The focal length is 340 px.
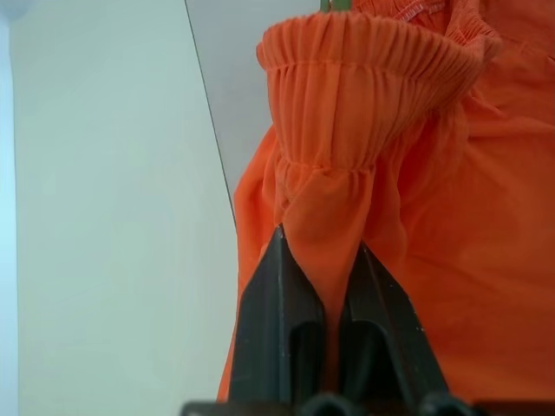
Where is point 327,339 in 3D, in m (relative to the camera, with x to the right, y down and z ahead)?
(0.009, 0.025, 0.065)

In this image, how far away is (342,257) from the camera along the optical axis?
0.220 feet

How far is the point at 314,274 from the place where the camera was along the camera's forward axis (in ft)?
0.218

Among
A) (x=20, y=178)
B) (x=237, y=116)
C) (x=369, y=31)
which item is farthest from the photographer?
(x=20, y=178)

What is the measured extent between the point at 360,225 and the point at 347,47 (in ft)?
0.112

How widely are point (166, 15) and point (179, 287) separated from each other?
0.329 m

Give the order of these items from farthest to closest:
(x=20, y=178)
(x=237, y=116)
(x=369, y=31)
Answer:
(x=20, y=178) > (x=237, y=116) > (x=369, y=31)

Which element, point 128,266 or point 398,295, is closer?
point 398,295

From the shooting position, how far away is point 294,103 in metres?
0.068

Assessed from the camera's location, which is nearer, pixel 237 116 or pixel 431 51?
pixel 431 51

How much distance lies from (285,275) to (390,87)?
41mm

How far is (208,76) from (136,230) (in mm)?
188

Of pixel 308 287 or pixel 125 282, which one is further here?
pixel 125 282

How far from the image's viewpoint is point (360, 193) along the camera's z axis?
0.223 ft

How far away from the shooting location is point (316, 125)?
67mm

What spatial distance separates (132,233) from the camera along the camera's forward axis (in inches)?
15.33

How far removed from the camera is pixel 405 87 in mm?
67

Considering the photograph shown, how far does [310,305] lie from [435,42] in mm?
55

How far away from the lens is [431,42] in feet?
0.211

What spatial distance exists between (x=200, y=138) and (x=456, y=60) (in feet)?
1.028

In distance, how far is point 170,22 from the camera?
0.414m

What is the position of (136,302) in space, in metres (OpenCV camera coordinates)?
(-0.153, 0.103, 0.369)

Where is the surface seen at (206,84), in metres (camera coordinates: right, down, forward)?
(-0.076, -0.131, 0.365)
